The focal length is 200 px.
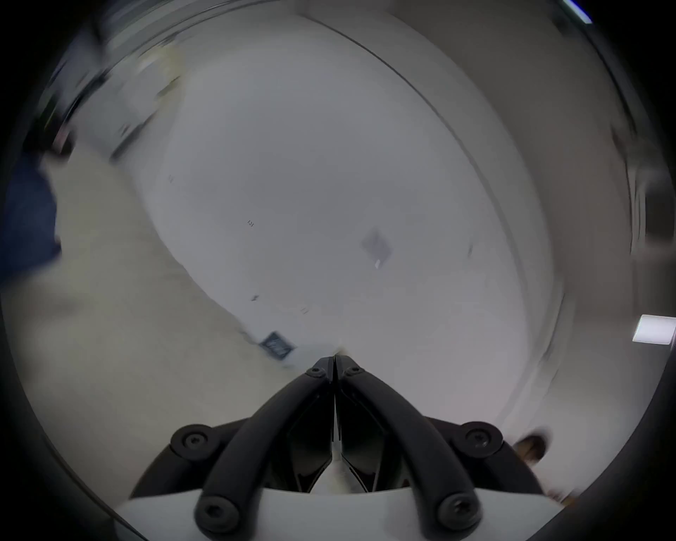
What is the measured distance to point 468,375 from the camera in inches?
52.45

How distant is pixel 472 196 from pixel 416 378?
1.554 metres

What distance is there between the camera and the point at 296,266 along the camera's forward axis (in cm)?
118.9

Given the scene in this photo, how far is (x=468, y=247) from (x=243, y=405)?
175.4cm

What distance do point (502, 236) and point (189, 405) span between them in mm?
2191

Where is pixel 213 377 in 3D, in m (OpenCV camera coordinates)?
(-0.410, 0.351, 0.516)

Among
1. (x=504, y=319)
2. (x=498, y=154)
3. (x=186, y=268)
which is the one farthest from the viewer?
(x=504, y=319)

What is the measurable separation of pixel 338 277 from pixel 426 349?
886 mm

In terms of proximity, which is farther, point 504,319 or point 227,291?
point 504,319

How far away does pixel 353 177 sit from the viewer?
1.295 metres

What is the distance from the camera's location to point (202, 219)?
961 mm

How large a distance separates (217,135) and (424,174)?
1.558 meters

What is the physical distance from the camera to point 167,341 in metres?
0.419

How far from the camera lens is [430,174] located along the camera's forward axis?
142.8 cm

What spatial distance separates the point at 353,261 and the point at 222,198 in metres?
0.918

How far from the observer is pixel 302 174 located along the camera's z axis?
1169 mm

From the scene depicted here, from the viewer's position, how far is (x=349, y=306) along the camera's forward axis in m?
1.328

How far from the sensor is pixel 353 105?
1.264 m

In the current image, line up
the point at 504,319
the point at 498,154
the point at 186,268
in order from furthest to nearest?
the point at 504,319
the point at 498,154
the point at 186,268

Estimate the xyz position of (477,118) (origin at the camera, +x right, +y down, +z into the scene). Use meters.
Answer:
(1.046, -1.146, 0.963)

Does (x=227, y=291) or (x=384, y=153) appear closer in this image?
(x=227, y=291)

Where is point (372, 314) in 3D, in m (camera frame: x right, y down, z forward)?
(0.243, 0.308, 1.396)

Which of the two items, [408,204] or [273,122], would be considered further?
[408,204]
